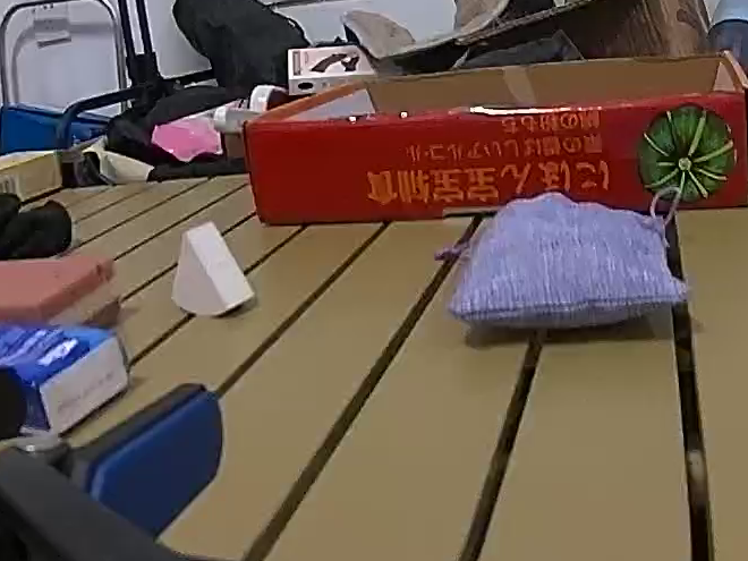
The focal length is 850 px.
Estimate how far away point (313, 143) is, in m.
0.525
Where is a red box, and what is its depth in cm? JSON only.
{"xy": [499, 160], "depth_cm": 50.2}
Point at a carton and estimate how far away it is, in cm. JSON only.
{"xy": [45, 364], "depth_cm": 27.7}
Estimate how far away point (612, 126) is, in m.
0.481
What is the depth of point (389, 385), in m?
0.302
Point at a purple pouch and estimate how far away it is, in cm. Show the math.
Position in the image: (567, 268)
Edge pixels: (460, 267), (667, 254)
Size in pixels = √((667 − 460)² + (267 − 254)²) = 207 px
Real size ≈ 8.8 cm
Distance = focal length × real size ÷ size in pixels = 850 × 8.8 ÷ 207 = 36.1 cm
